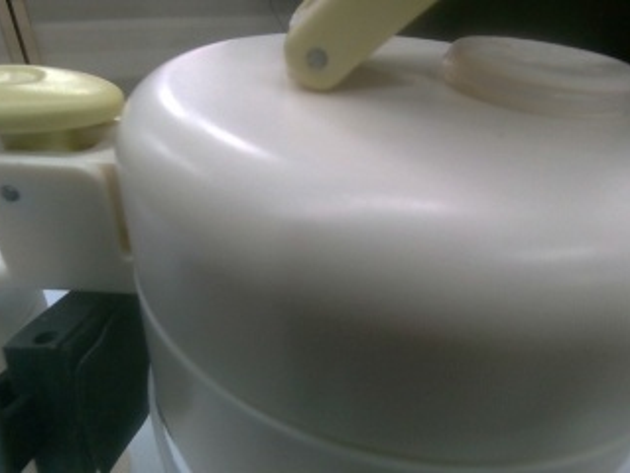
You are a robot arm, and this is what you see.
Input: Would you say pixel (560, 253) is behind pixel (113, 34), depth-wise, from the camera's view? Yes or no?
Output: no
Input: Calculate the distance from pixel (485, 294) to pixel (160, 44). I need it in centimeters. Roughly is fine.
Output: 144 centimeters
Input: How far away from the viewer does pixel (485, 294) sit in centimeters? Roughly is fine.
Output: 4 centimeters
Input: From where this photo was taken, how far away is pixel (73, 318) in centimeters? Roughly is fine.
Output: 6 centimeters
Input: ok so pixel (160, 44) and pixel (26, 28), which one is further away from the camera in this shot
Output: pixel (160, 44)
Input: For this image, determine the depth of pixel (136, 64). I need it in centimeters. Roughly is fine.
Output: 126 centimeters
